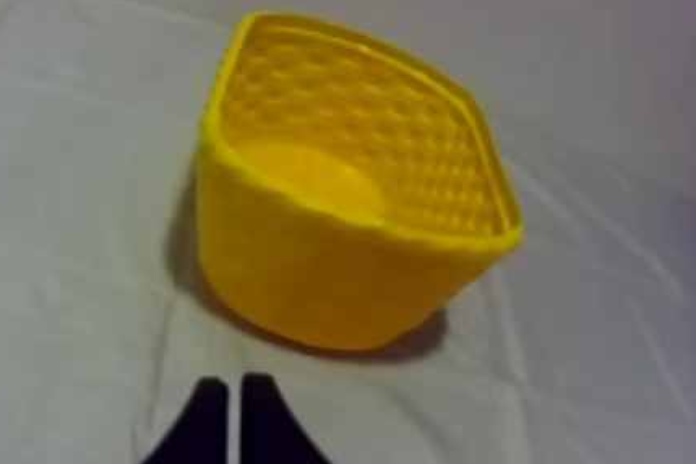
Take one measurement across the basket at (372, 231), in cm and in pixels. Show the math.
Physical size ≈ 15.7 cm
Edges: (202, 142), (507, 251)
Size in pixels = √((507 − 202)² + (251 − 142)²) = 324 px
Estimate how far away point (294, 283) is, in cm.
30.9
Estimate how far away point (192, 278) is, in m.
0.37
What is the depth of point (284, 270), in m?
0.30
